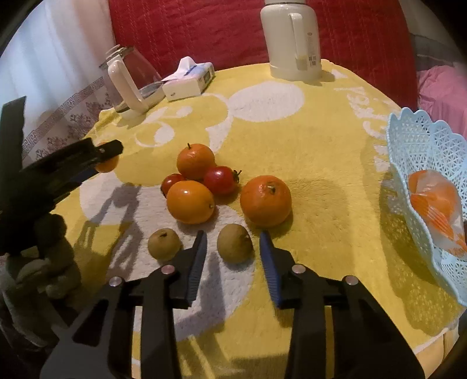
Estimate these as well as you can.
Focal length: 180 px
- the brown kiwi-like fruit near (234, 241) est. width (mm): 24
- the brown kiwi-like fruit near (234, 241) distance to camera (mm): 118
